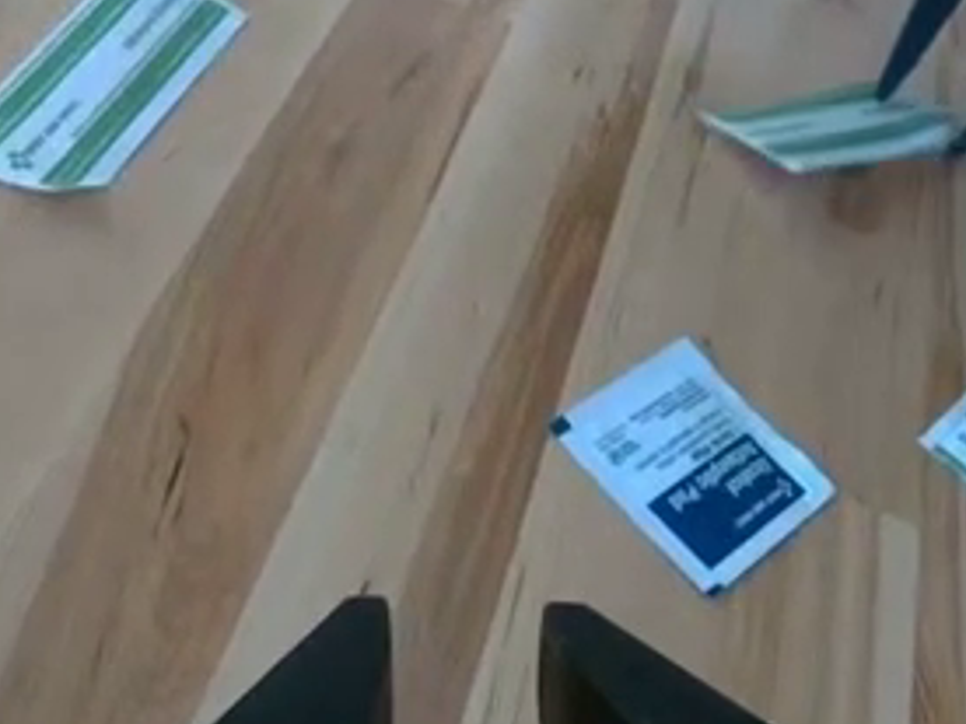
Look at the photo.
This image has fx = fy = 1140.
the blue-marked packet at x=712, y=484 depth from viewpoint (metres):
0.249
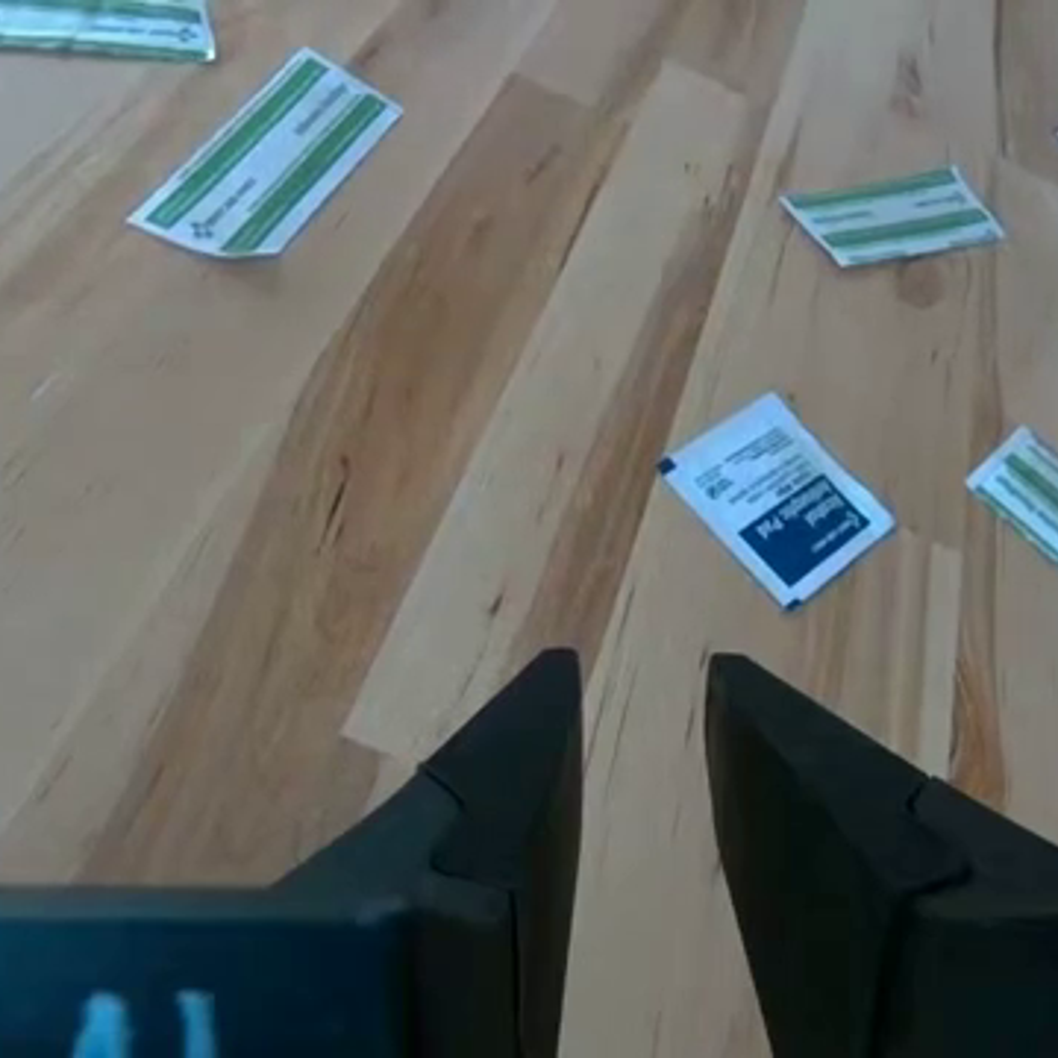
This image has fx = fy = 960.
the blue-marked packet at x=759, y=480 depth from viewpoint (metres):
0.253
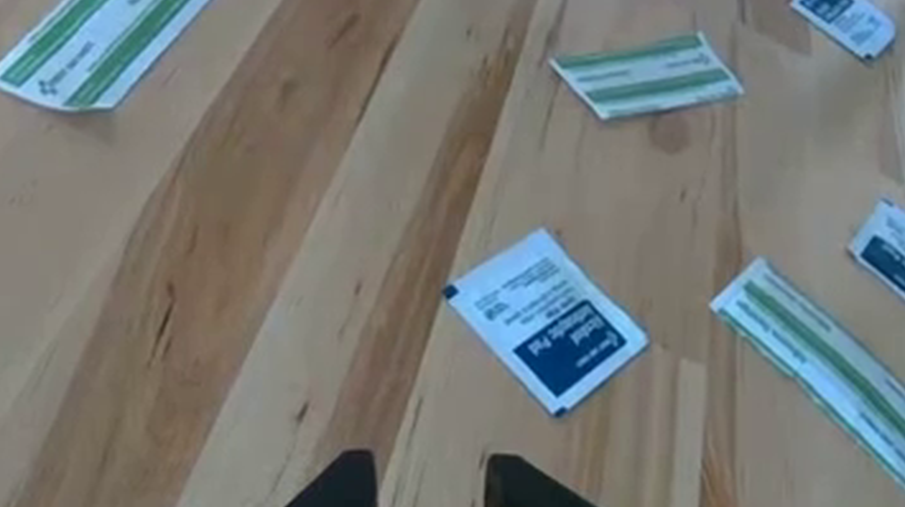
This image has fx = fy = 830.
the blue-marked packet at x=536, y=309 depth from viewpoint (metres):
0.252
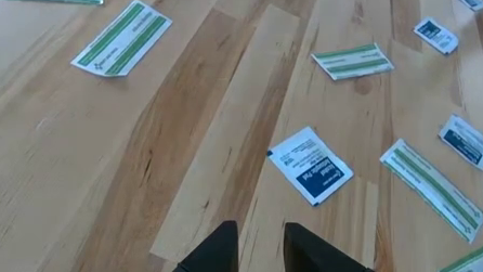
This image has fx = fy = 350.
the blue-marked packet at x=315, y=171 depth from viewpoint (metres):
0.250
